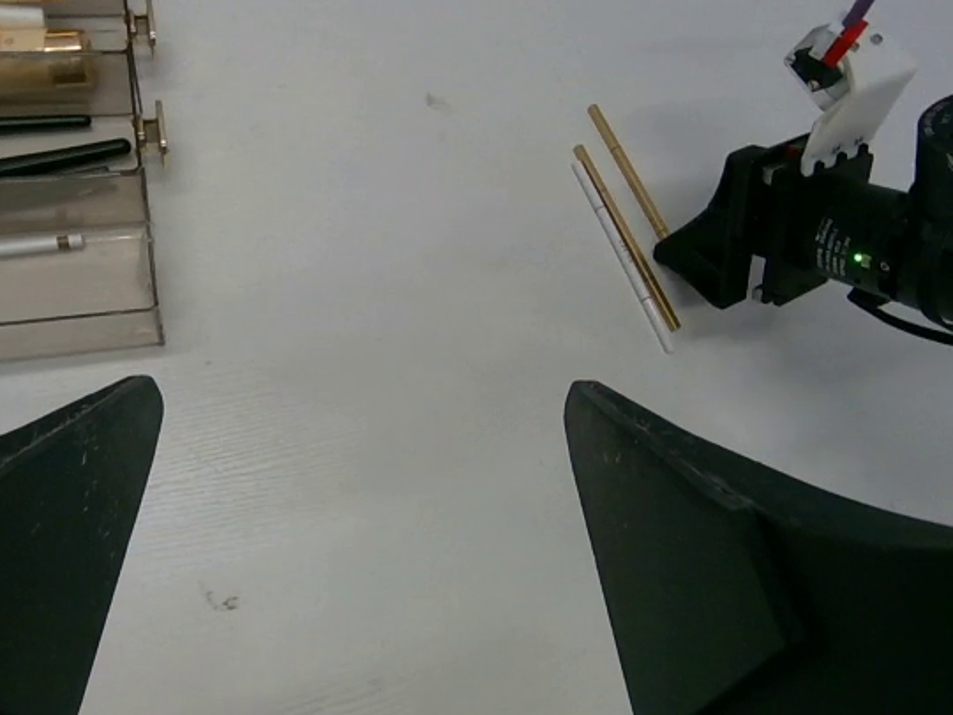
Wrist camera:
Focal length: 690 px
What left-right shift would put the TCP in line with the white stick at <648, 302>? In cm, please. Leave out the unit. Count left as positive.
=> -18.3
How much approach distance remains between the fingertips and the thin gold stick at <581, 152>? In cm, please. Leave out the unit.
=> 33.1
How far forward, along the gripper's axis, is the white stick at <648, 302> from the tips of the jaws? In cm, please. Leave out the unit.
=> 22.5
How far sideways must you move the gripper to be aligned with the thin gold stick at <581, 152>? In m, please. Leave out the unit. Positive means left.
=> -0.146
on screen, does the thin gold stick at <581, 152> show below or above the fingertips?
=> above
